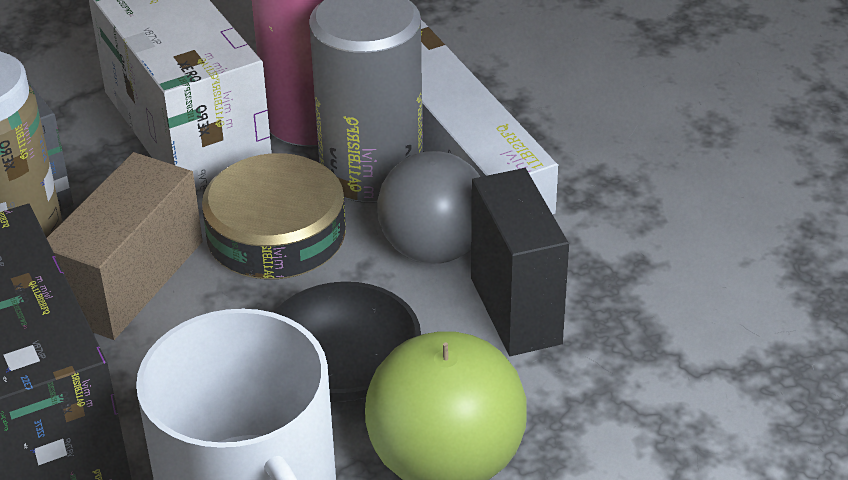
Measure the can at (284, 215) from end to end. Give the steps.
Actual size: about 8.3 cm
Edge pixels: (204, 222), (344, 210)
Size in the image = sqrt((344 - 204)^2 + (222 - 210)^2) = 141 px
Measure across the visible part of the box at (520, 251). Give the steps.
Actual size: about 10.3 cm
Edge pixels: (520, 169), (520, 353)
Size in the image = 353 - 169 = 184 px
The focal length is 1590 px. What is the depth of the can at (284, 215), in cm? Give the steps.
Distance = focal length * actual size / size in the image = 1590 * 8.3 / 141 = 93.6 cm
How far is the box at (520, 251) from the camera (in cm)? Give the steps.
Distance = focal length * actual size / size in the image = 1590 * 10.3 / 184 = 89.0 cm
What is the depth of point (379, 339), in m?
0.901
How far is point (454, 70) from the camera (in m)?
1.035
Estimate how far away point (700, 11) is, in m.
1.156
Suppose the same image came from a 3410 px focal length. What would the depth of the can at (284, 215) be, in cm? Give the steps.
Distance = focal length * actual size / size in the image = 3410 * 8.3 / 141 = 200.7 cm
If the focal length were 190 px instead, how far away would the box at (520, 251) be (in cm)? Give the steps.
Distance = focal length * actual size / size in the image = 190 * 10.3 / 184 = 10.6 cm
